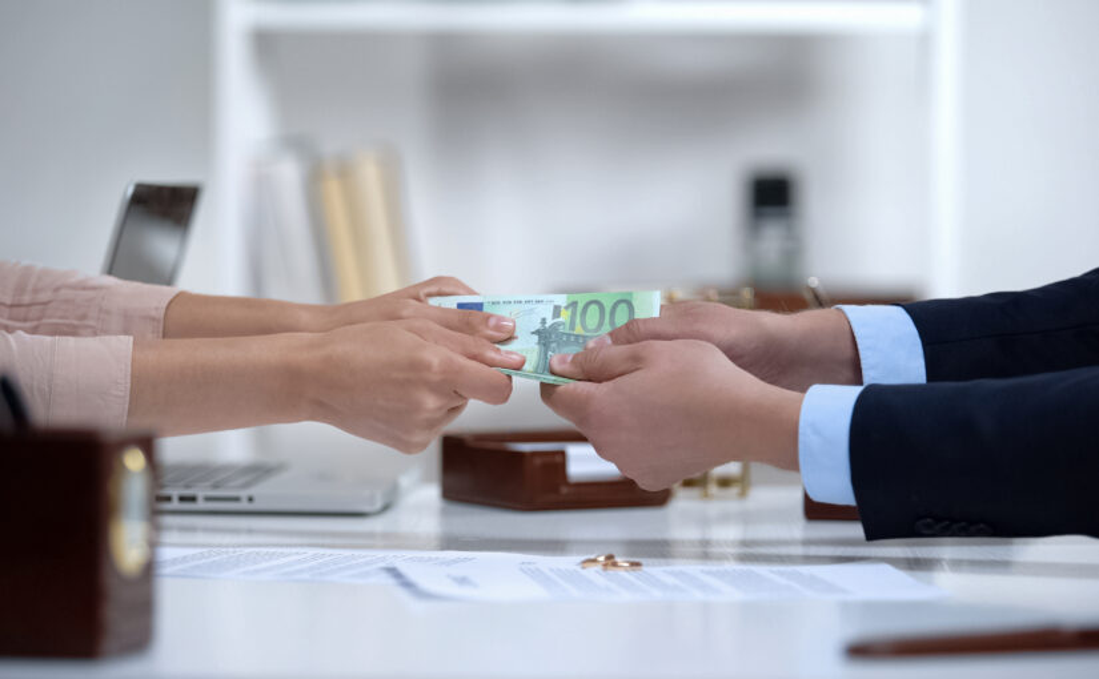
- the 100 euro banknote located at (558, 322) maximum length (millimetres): 155
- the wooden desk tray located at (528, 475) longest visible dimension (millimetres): 159
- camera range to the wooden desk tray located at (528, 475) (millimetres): 1162
